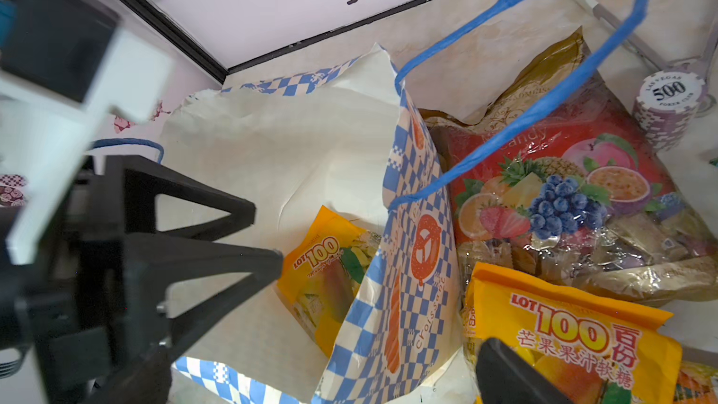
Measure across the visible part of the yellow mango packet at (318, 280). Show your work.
Actual size ≈ 14.0 cm
Opposite edges: (300, 323), (345, 219)
Apparent size = √((345 − 300)² + (323 − 219)²) = 113 px
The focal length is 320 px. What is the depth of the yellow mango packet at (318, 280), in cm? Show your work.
Distance from the camera = focal length × actual size ÷ apparent size = 320 × 14.0 ÷ 113 = 39.6 cm
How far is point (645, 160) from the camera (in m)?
0.267
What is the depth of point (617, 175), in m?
0.270
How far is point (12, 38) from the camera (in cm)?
9.8
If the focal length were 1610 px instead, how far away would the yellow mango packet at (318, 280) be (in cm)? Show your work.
Distance from the camera = focal length × actual size ÷ apparent size = 1610 × 14.0 ÷ 113 = 199.5 cm
